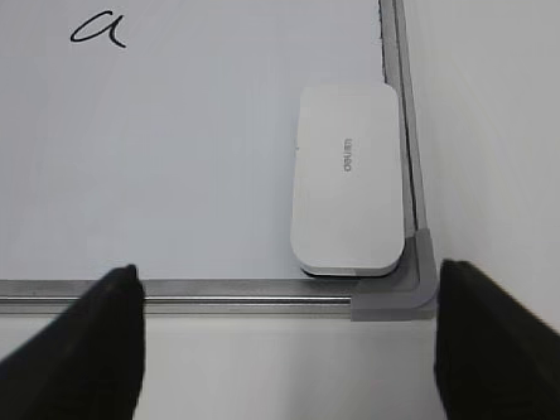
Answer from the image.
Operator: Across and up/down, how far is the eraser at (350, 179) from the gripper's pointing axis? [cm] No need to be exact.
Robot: right 4, then down 7
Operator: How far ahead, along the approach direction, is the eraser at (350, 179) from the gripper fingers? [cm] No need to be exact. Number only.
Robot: 21
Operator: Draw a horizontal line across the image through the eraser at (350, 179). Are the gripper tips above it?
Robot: no
